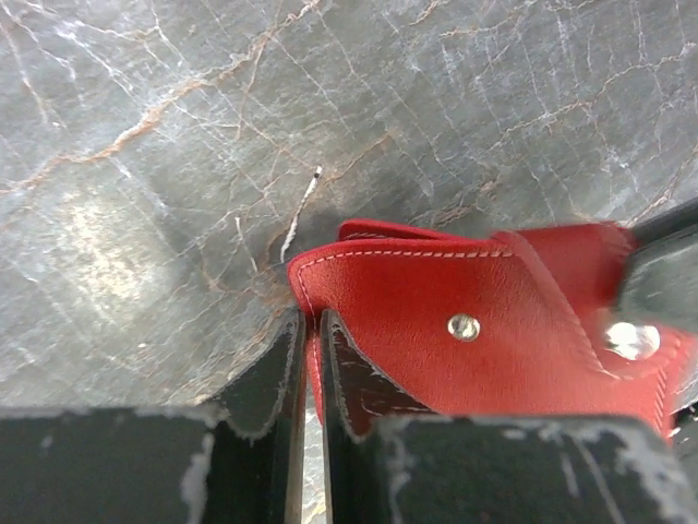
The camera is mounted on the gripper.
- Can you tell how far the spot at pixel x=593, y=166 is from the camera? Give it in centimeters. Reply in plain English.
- The range from the camera to the spot at pixel x=593, y=166 is 19.3 centimeters.
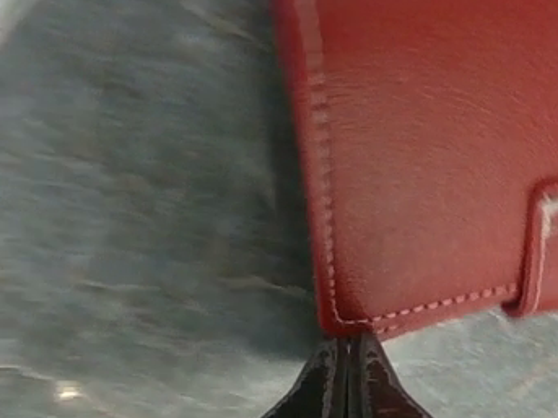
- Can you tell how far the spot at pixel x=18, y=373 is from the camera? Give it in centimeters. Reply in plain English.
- The range from the camera to the spot at pixel x=18, y=373 is 12.9 centimeters.
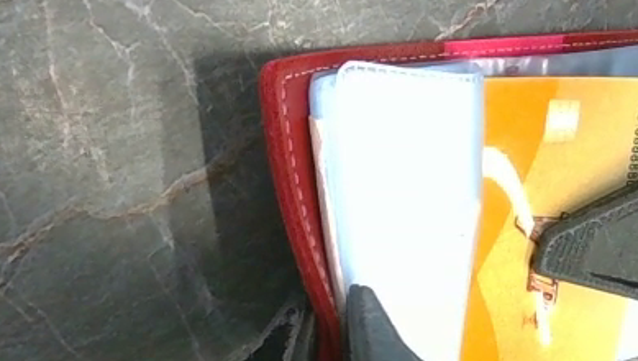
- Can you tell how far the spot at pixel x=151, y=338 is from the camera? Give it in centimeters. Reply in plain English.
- The range from the camera to the spot at pixel x=151, y=338 is 13.1 centimeters.
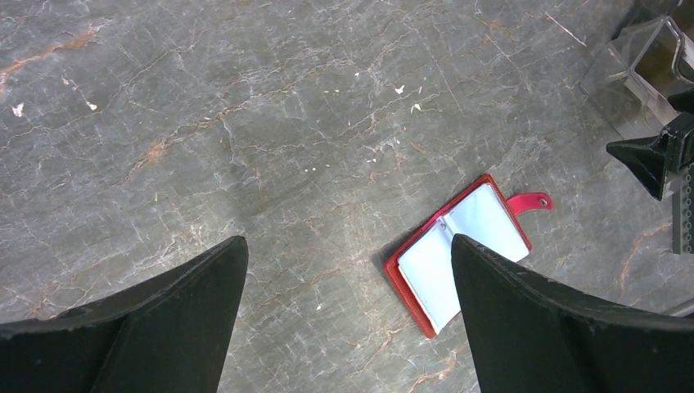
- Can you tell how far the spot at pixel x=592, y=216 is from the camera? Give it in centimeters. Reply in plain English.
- The range from the camera to the spot at pixel x=592, y=216 is 43.6 centimeters.
